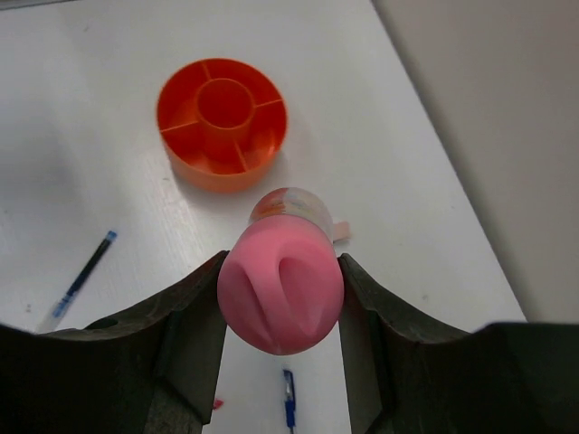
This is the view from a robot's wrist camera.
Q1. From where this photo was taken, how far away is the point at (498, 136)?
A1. 19 in

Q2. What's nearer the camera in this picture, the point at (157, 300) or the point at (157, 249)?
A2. the point at (157, 300)

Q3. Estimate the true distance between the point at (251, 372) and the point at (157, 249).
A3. 8 in

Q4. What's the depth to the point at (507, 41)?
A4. 17 in

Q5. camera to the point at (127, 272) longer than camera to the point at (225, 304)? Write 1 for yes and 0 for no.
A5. 1

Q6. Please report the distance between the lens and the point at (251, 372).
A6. 17 in

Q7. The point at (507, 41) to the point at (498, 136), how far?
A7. 5 in

